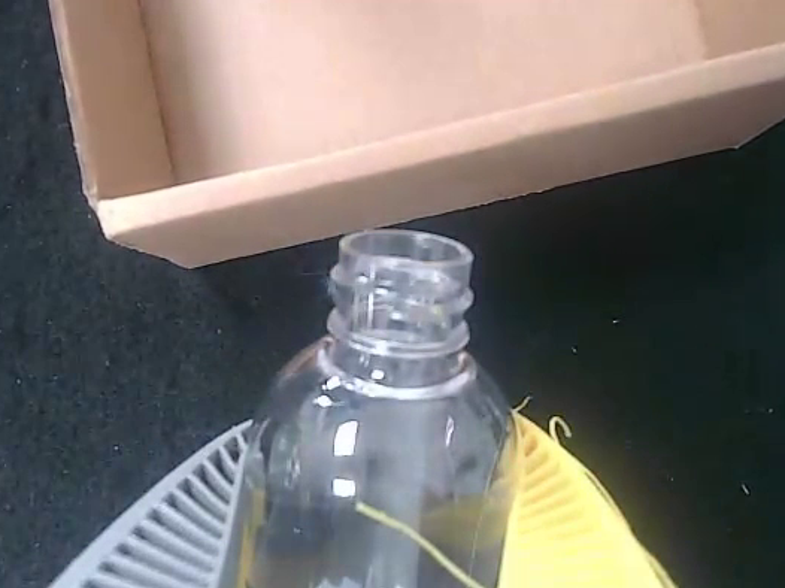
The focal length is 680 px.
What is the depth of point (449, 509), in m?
0.101
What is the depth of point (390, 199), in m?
0.163
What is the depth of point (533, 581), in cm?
8.9
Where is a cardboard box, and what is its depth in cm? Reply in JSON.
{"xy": [433, 155], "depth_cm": 13.9}
